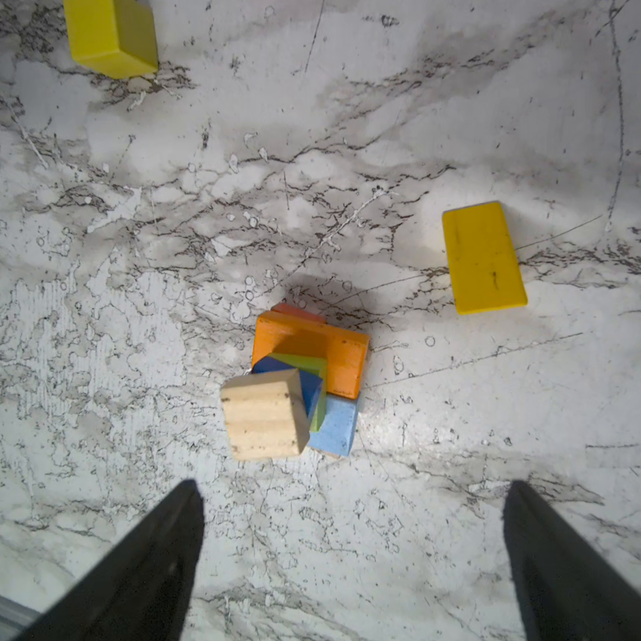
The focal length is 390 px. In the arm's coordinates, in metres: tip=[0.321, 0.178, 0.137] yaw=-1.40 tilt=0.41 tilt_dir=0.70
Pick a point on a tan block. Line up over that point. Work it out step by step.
Tan block: pixel (261, 399)
Spot straight below the gripper: (399, 352)
Error right in the picture ≈ -0.048 m
Error up in the picture ≈ 0.001 m
Picture right, in the arm's axes = (cos(yaw), sin(yaw)) = (cos(-1.40), sin(-1.40)) = (0.170, -0.985)
Picture up, in the arm's axes = (-sin(yaw), cos(yaw)) = (0.985, 0.170)
Move = error right · picture right + error up · picture up = -0.048 · (0.170, -0.985) + 0.001 · (0.985, 0.170) = (-0.007, 0.047) m
Target = tip + move = (0.321, 0.178) + (-0.007, 0.047) = (0.314, 0.225) m
Distance to move = √((-0.007)² + 0.047²) = 0.048 m
Lined up to begin with (within 0.02 m)? 0.048 ≥ 0.02, so no
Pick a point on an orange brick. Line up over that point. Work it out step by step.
Orange brick: pixel (288, 333)
Spot straight below the gripper: (399, 352)
Error right in the picture ≈ -0.054 m
Error up in the picture ≈ 0.014 m
Picture right, in the arm's axes = (cos(yaw), sin(yaw)) = (cos(-1.40), sin(-1.40)) = (0.170, -0.985)
Picture up, in the arm's axes = (-sin(yaw), cos(yaw)) = (0.985, 0.170)
Move = error right · picture right + error up · picture up = -0.054 · (0.170, -0.985) + 0.014 · (0.985, 0.170) = (0.005, 0.056) m
Target = tip + move = (0.321, 0.178) + (0.005, 0.056) = (0.326, 0.234) m
Distance to move = √(0.005² + 0.056²) = 0.056 m
Lined up to begin with (within 0.02 m)? 0.056 ≥ 0.02, so no
